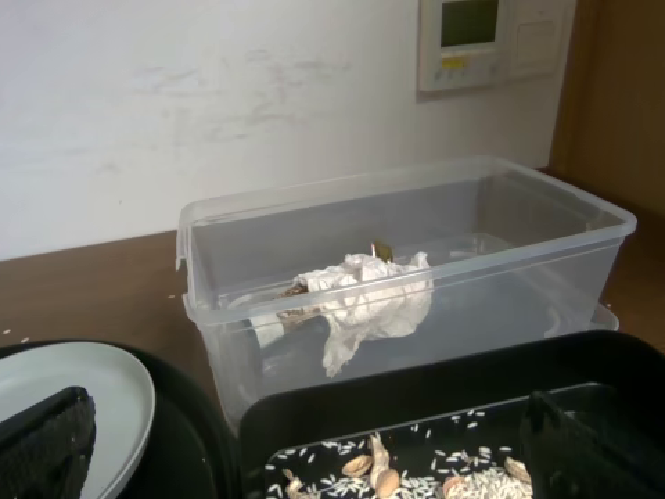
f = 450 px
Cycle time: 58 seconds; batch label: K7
which is deeper the tub at pixel (531, 208) or the point at (496, 301)
Reply in plain English.
The tub at pixel (531, 208) is the farther one.

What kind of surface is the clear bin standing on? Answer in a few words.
A brown tabletop or counter

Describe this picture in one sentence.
A clear plastic bin with crumpled white tissue and other scraps in it stands against a white wall, behind a black tray scattered with white grains and a few brownish pieces, with a pale plate at the left.

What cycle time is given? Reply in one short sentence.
The cycle time is 58 seconds.

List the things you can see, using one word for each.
Bin, tissue, tray, grains, plate, wall, panel

